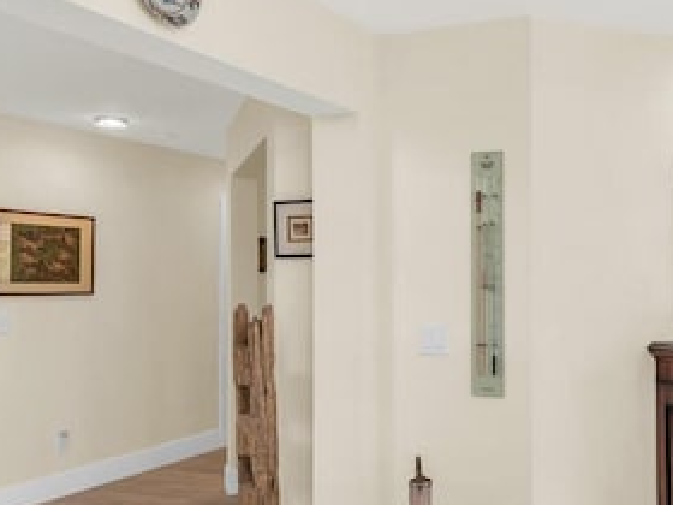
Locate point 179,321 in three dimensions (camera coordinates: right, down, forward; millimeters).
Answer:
(-1178, 547, 6624)

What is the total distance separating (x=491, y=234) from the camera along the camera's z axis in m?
3.16

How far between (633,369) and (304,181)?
1.64m

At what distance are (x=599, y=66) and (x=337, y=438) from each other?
1859 millimetres

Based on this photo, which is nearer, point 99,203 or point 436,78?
point 436,78

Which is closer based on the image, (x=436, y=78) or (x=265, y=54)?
(x=265, y=54)

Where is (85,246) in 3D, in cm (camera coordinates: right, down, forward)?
(-163, -3, 583)

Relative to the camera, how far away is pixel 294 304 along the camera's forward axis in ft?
11.9

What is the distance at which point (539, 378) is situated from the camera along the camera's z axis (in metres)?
3.07

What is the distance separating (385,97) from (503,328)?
1076 millimetres

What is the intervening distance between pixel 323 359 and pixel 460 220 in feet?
2.64

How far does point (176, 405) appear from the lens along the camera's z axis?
21.6 feet

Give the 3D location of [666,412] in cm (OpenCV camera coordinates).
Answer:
(135, 66, 309)

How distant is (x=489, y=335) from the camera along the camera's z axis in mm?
3145

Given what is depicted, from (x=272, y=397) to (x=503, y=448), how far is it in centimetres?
97

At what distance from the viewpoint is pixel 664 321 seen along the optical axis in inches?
126

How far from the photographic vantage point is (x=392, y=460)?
3.32 meters

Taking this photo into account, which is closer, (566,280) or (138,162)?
(566,280)

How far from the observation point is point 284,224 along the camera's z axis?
12.0ft

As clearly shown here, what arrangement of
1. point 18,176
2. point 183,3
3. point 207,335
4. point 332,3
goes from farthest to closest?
point 207,335
point 18,176
point 332,3
point 183,3

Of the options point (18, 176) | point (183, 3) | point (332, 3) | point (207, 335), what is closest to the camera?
point (183, 3)

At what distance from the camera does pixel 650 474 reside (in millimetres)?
3160

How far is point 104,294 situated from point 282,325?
270 centimetres
